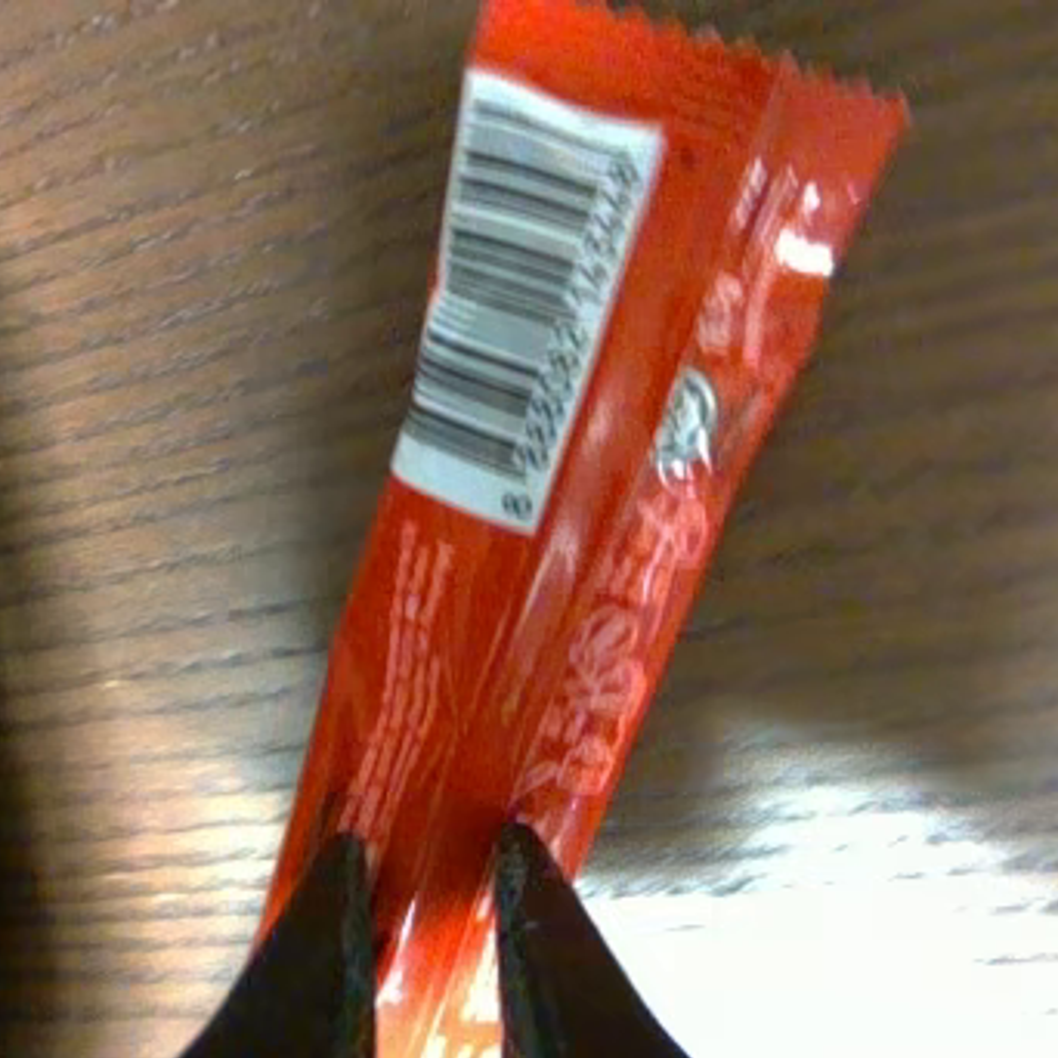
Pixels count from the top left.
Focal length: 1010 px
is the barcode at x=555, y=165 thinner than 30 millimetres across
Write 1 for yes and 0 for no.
1

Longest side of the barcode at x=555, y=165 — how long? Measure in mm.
33 millimetres

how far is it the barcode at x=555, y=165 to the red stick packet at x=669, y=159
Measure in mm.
9 millimetres

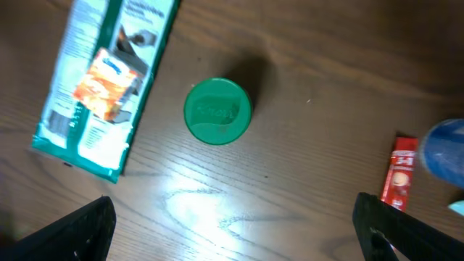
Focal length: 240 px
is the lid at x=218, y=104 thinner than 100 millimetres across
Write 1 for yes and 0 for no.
1

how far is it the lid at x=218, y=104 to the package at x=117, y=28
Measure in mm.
185 millimetres

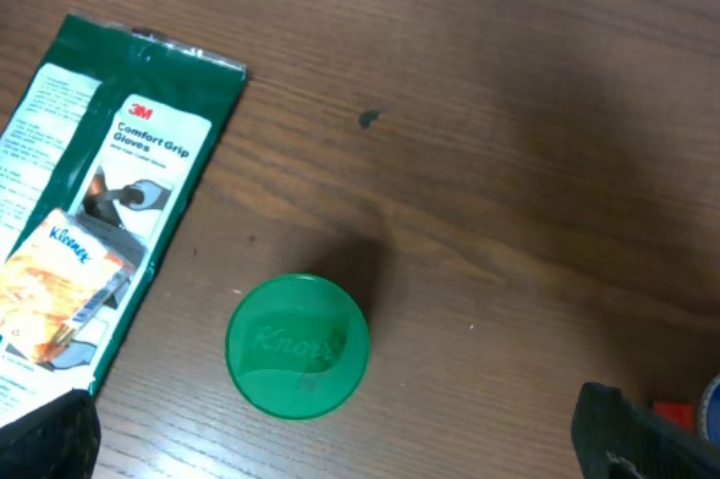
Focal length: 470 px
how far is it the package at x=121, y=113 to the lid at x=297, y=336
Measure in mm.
203 millimetres

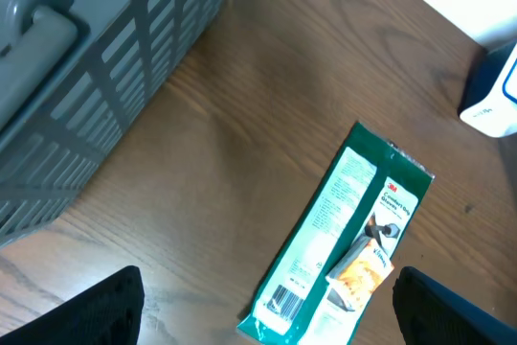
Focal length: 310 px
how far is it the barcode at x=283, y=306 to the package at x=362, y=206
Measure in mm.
158 millimetres

